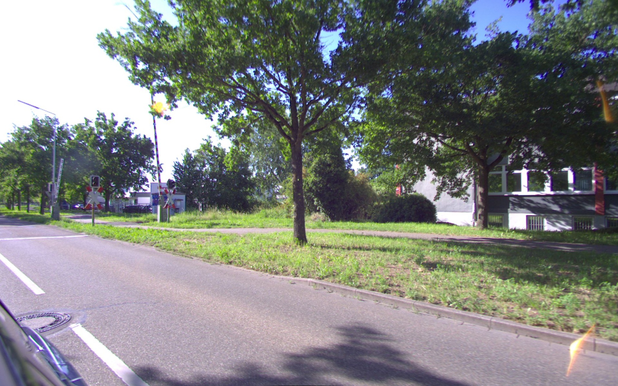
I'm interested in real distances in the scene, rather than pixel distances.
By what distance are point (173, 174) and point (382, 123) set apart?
34.6 m

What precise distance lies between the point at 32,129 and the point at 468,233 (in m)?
42.7

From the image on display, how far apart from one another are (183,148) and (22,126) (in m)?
16.4

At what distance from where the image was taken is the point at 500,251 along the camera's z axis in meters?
8.68

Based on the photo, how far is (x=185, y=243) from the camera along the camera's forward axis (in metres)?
11.2

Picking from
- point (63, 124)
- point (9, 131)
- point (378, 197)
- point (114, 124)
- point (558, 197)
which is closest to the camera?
point (558, 197)

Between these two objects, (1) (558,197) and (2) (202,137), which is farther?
(1) (558,197)

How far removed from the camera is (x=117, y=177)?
4174cm

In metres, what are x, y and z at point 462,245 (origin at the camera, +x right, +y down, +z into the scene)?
(4.66, 1.54, 9.43)

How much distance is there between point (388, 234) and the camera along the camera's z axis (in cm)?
1357

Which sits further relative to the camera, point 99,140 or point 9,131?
point 99,140

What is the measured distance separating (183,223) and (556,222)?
2287cm

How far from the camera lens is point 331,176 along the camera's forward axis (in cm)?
2135

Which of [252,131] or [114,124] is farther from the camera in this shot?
[114,124]

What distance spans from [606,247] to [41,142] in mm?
45242

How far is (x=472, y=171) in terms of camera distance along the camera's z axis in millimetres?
19724

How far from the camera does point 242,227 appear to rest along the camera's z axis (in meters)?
17.8

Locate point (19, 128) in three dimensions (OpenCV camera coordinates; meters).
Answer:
(-30.30, -6.55, 34.22)

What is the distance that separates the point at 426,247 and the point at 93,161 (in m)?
43.8

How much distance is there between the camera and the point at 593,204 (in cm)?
1851

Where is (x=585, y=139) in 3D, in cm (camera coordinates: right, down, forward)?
(1004, -184, 1147)

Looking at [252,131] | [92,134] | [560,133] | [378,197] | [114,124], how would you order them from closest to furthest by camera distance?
[560,133] → [252,131] → [378,197] → [92,134] → [114,124]

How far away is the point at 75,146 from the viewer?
39114 millimetres
